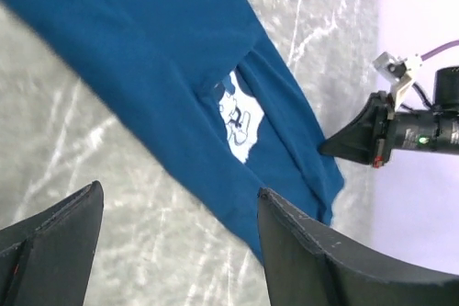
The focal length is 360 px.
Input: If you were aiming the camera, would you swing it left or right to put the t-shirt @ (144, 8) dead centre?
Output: left
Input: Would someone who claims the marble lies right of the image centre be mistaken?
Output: yes
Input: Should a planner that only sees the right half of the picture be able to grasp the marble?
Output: no
